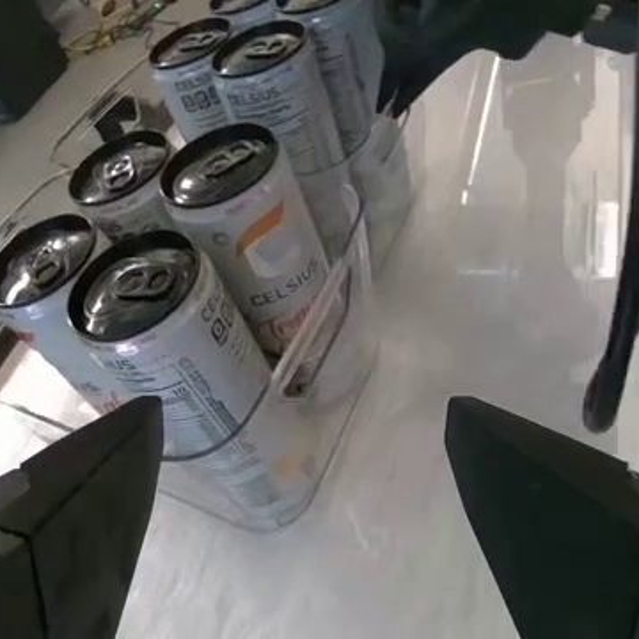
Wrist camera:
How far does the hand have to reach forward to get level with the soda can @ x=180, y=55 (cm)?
About 24.9 centimeters, forward only.

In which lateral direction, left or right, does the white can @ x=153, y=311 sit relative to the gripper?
Going by the photo, left.

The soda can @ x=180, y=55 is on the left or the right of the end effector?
For the soda can @ x=180, y=55, it's left.

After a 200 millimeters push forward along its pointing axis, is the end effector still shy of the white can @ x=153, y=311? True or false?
False.

